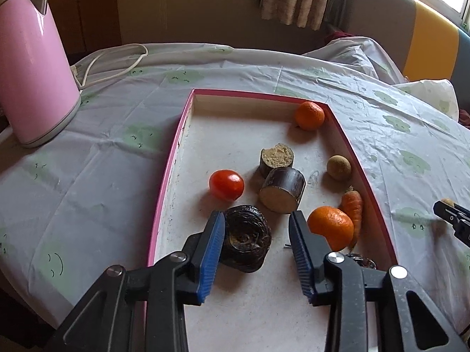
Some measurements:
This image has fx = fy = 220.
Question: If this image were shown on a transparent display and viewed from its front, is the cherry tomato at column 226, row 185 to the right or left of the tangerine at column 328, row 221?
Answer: left

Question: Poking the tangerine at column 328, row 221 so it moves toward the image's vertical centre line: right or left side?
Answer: right

